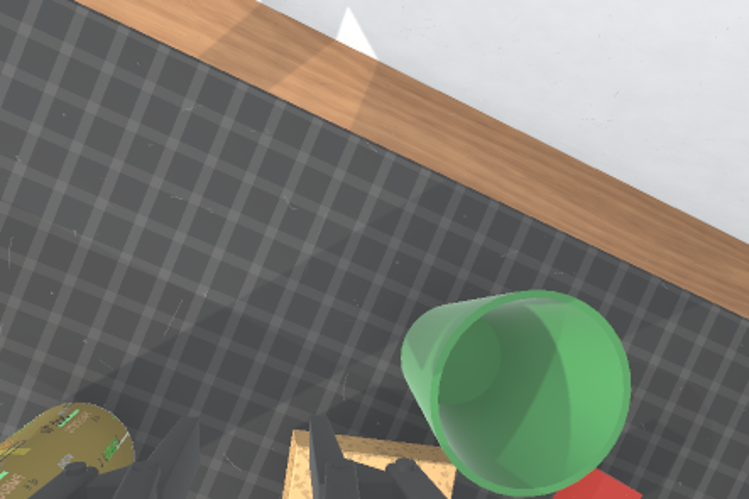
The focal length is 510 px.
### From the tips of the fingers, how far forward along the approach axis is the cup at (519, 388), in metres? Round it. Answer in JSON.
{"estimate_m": 0.08}

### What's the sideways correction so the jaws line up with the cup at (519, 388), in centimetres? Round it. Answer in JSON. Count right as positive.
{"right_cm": 12}

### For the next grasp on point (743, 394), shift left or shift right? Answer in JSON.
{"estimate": "right"}

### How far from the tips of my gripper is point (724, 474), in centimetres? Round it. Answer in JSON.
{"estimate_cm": 28}

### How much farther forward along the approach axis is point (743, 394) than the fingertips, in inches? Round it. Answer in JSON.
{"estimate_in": 4}

